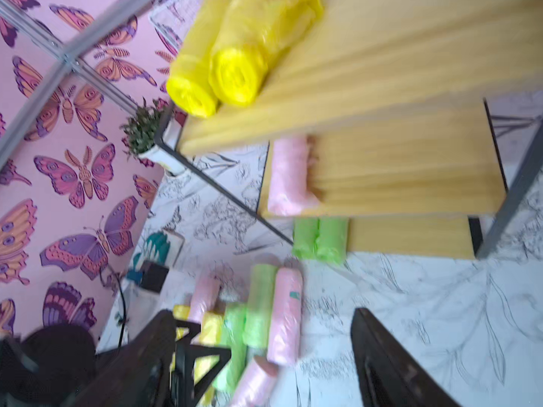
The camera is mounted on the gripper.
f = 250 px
Operator: I need to point straight at the yellow roll at pixel (x=191, y=93). How much left/right, how much up/down (meters)? Tell me briefly.
Robot: Shift 0.067 m left and 0.049 m up.
Operator: Lateral offset, tool tip to the lime green roll at pixel (x=234, y=320) (meters)? Tell me briefly.
Robot: Maybe 0.053 m left.
Operator: I need to center on the pink roll at pixel (x=289, y=197). Shift left or right? Tell me briefly.
Robot: Right, as far as I can tell.
